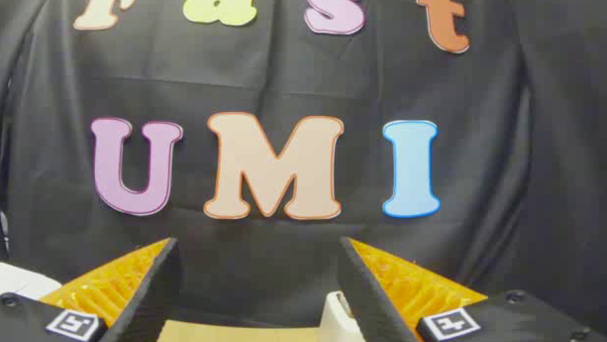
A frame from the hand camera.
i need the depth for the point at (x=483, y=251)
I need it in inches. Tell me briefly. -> Approximately 35.7 inches.
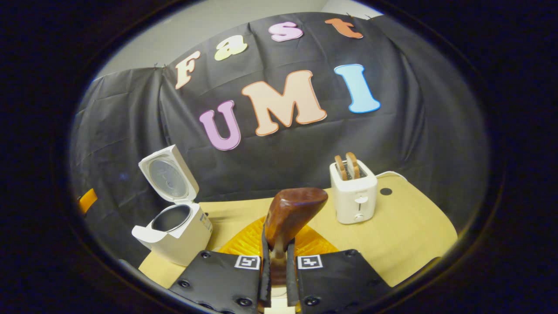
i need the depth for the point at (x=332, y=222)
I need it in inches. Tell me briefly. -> Approximately 17.1 inches.
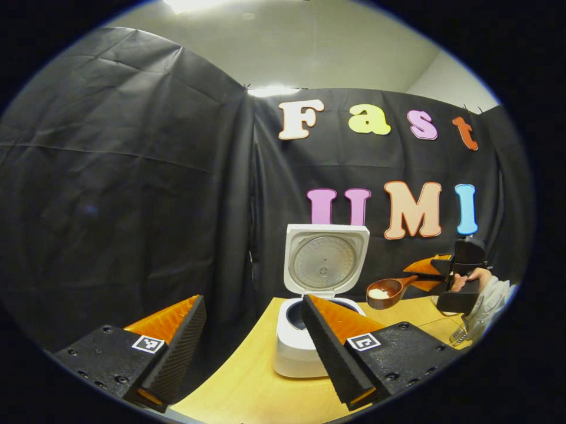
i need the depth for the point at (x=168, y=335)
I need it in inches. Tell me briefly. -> Approximately 2.7 inches.
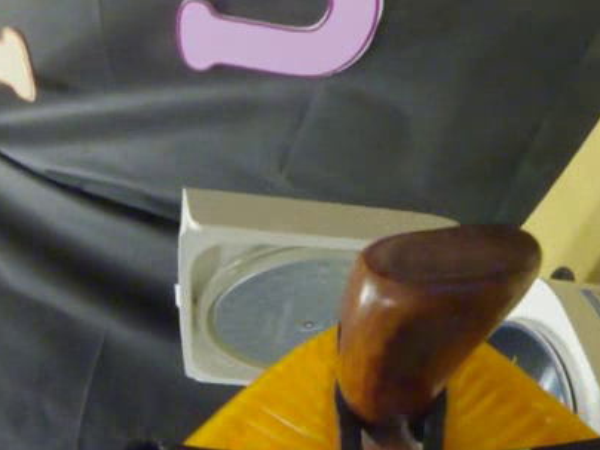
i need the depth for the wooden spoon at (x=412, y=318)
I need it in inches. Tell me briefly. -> Approximately 3.0 inches.
